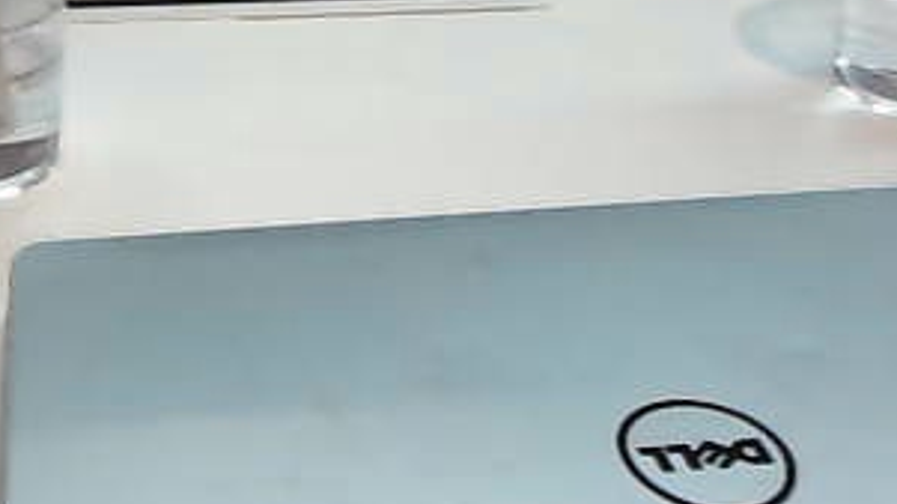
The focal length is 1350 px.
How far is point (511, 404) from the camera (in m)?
0.338
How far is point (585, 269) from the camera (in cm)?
39.1
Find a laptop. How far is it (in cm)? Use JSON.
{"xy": [821, 481], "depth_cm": 31.6}
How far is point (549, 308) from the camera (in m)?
0.374
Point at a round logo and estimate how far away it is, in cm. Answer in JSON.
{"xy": [707, 457], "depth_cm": 32.2}
